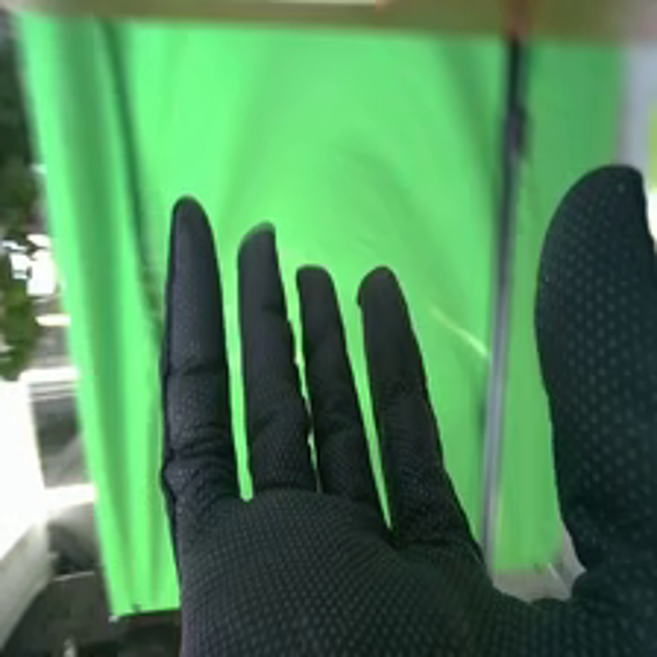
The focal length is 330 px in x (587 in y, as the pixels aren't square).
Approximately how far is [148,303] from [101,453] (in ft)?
1.206

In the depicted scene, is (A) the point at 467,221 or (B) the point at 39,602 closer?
(A) the point at 467,221

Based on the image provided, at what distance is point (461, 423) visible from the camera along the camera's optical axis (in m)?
1.353

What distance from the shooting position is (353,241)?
3.989ft

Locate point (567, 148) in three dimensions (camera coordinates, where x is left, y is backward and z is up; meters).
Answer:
(-0.802, -1.117, 0.342)

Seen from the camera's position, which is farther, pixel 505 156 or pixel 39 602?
pixel 39 602

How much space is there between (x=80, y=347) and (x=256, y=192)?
2.291 ft

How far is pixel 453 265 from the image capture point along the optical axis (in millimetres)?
1257

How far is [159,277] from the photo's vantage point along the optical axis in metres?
1.169

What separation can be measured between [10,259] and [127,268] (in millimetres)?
1946

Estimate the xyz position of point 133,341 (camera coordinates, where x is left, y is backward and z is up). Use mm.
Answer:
(718, -1192, -31)

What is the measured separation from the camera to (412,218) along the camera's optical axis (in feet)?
4.002

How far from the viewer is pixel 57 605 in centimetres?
271.9

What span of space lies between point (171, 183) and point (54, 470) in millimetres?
3320

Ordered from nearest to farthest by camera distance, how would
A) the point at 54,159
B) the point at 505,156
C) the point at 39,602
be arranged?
the point at 505,156
the point at 54,159
the point at 39,602

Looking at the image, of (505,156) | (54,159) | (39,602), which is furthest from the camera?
(39,602)

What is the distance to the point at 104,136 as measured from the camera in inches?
42.89

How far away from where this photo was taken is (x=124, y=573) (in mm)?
1279

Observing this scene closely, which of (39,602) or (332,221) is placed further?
(39,602)

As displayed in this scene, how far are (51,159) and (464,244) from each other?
1432 millimetres

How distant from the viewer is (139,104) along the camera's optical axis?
3.481 ft

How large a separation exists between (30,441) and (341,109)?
141.93 inches

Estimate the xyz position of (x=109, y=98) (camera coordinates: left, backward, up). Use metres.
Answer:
(0.733, -1.085, 0.424)
